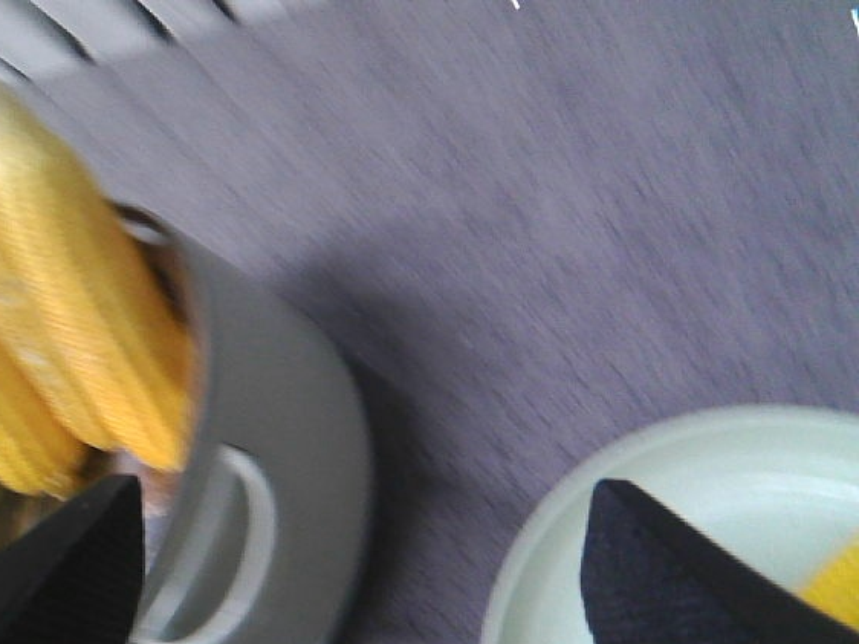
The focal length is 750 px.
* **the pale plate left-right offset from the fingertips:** Right by 14.5 cm
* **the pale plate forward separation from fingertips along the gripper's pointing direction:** 14.0 cm
